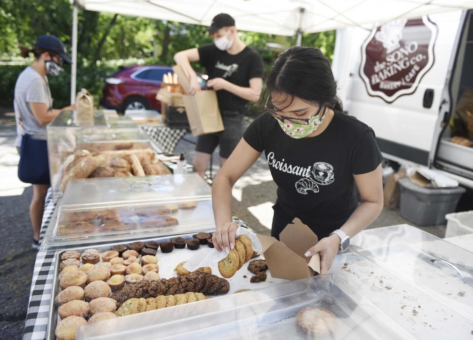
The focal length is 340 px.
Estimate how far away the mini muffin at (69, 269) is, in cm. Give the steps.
Edge pixels: (60, 277), (78, 268)
Physical span ≈ 8.8 cm
Span in the image = √((78 − 60)² + (277 − 268)²) = 20 px
Distance = focal length × physical span / span in the image = 340 × 8.8 / 20 = 149.6 cm
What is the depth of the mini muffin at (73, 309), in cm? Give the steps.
Edge pixels: (57, 310), (89, 308)
Physical span ≈ 11.4 cm
Span in the image = √((89 − 57)² + (310 − 308)²) = 32 px
Distance = focal length × physical span / span in the image = 340 × 11.4 / 32 = 121.1 cm
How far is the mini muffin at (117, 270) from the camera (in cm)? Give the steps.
Edge pixels: (110, 269), (126, 269)
Physical span ≈ 7.1 cm
Span in the image = 126 − 110 = 16 px
Distance = focal length × physical span / span in the image = 340 × 7.1 / 16 = 150.9 cm
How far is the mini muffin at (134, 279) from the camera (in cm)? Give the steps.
Edge pixels: (125, 280), (143, 275)
Physical span ≈ 7.8 cm
Span in the image = √((143 − 125)² + (280 − 275)²) = 19 px
Distance = focal length × physical span / span in the image = 340 × 7.8 / 19 = 139.6 cm
